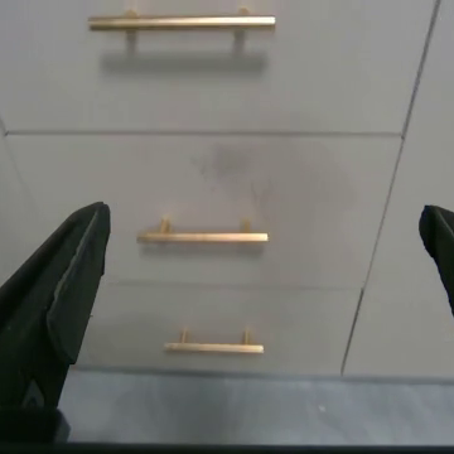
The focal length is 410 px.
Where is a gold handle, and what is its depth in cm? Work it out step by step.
Position in the image: (131, 23)
Edge pixels: (88, 21), (275, 19)
Size in pixels = √((275 - 88)² + (21 - 19)²) = 187 px
Actual size ≈ 14.7 cm
Distance from the camera = focal length × actual size / size in pixels = 410 × 14.7 / 187 = 32.2 cm
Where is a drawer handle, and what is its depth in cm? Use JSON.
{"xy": [187, 347], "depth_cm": 66.1}
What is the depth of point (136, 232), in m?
0.516
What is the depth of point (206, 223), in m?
0.505
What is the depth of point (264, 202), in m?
0.481
